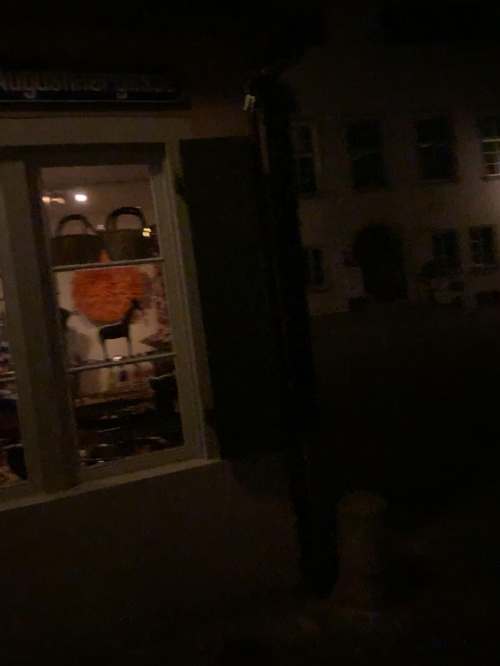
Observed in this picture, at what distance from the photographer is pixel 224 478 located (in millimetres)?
2713

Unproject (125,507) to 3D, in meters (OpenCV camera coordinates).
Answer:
(-0.57, 0.84, 2.56)

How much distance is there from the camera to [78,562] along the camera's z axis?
2492 mm

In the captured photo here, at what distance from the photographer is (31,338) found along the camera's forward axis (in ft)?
8.21

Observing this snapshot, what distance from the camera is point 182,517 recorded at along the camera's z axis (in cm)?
265

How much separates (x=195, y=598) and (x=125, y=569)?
0.39m

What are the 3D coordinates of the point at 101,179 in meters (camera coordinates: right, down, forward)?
(-1.04, -1.04, 3.93)

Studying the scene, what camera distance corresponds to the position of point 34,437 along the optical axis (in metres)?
2.50

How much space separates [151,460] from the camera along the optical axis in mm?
2732

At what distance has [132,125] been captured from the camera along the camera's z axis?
2.58 meters

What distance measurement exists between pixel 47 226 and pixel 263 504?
168 centimetres

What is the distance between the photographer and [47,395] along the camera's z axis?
253cm

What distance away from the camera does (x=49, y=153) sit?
249cm

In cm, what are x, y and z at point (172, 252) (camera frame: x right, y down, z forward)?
(-37, -35, 267)
